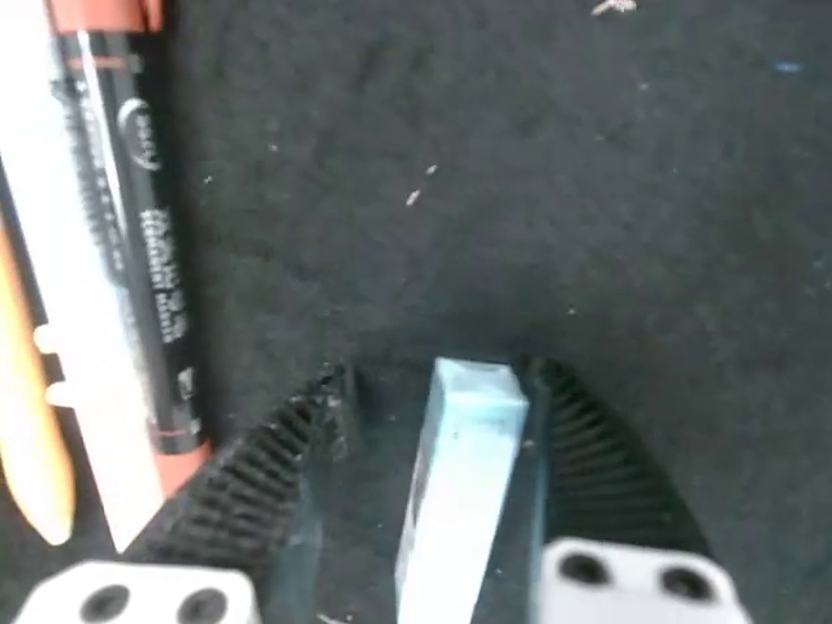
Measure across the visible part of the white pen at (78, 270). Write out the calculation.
True span ≈ 1.2 cm
Edges: (38, 281), (104, 263)
Apparent span = √((104 − 38)² + (281 − 263)²) = 68 px
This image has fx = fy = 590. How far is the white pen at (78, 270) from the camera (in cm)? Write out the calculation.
Depth = focal length × true span ÷ apparent span = 590 × 1.2 ÷ 68 = 10.4 cm
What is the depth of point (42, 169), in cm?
10.2
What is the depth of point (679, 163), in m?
0.11
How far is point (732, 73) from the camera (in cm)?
10.7
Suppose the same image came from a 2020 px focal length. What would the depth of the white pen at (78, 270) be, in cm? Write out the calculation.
Depth = focal length × true span ÷ apparent span = 2020 × 1.2 ÷ 68 = 35.6 cm
